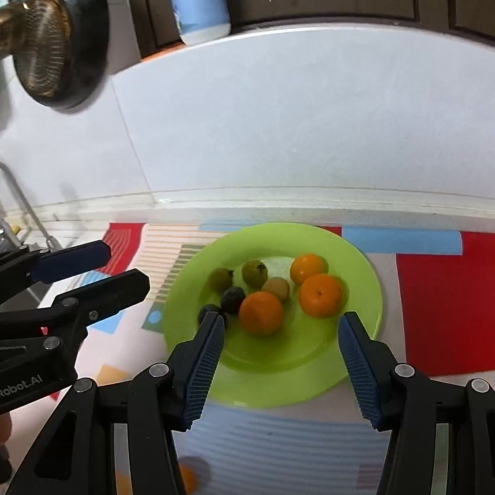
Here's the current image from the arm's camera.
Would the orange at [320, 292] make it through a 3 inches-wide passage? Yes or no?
yes

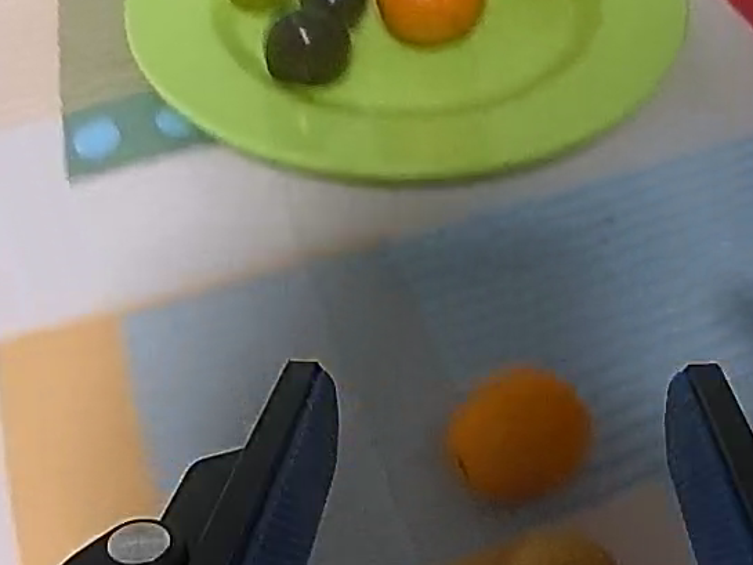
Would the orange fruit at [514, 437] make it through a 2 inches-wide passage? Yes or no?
yes

